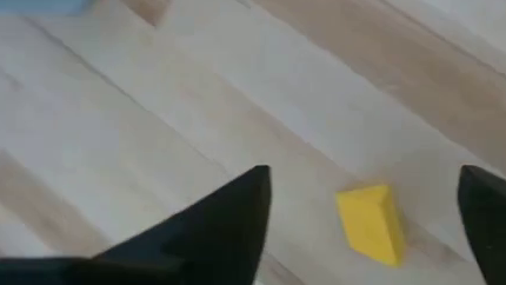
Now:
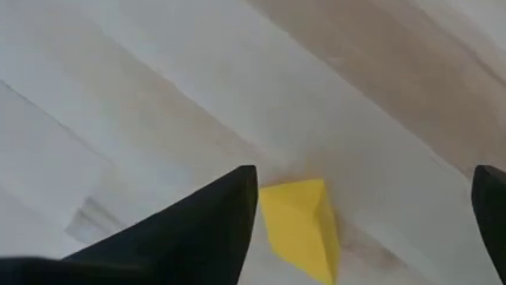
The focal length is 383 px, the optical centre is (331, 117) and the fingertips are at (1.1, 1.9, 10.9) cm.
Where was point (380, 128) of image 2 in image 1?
[432, 141]
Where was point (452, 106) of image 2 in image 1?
[492, 119]
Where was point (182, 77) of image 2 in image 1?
[278, 108]
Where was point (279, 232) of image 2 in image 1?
[355, 230]
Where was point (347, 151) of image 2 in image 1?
[406, 161]
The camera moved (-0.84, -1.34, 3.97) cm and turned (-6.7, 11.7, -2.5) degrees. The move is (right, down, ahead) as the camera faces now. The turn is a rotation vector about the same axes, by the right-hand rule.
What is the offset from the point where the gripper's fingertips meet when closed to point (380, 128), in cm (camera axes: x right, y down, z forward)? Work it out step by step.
Same point in image 1: (432, 141)
Lens distortion: small
With the camera's turn undone = (432, 141) rotated by (6.7, -11.7, 2.5) degrees = (351, 99)
Shift in x = 351 - 380 = -29 px
Pixels from centre = 351 - 331 = 20 px
Depth = (focal length * move right - pixels from centre * move ahead) / shift = (383 * (-0.84) - 20 * 3.97) / (-29) = (-321.72 - 79.4) / (-29) = -401.12 / (-29) = 13.8 cm
Right of the camera = (x - centre x) * depth / focal length = (380 - 331) * 13.8 / 383 = 1.8 cm
Down from the camera = (y - centre y) * depth / focal length = (128 - 117) * 13.8 / 383 = 0.4 cm
Offset = (right, down, depth) - fingertips = (1.8, 0.4, 13.8) - (1.1, 1.9, 10.9) = (0.7, -1.5, 2.9) cm
Between the fingers? no
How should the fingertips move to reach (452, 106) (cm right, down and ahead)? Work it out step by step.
Same point in image 1: (492, 119)
Lens distortion: small
With the camera's turn undone = (492, 119) rotated by (6.7, -11.7, 2.5) degrees = (407, 80)
Shift in x = 407 - 452 = -45 px
Pixels from centre = 407 - 331 = 76 px
Depth = (focal length * move right - pixels from centre * move ahead) / shift = (383 * (-0.84) - 76 * 3.97) / (-45) = (-321.72 - 301.72) / (-45) = -623.44 / (-45) = 13.9 cm
Right of the camera = (x - centre x) * depth / focal length = (452 - 331) * 13.9 / 383 = 4.4 cm
Down from the camera = (y - centre y) * depth / focal length = (106 - 117) * 13.9 / 383 = -0.4 cm
Offset = (right, down, depth) - fingertips = (4.4, -0.4, 13.9) - (1.1, 1.9, 10.9) = (3.3, -2.3, 3.0) cm
Between the fingers? no
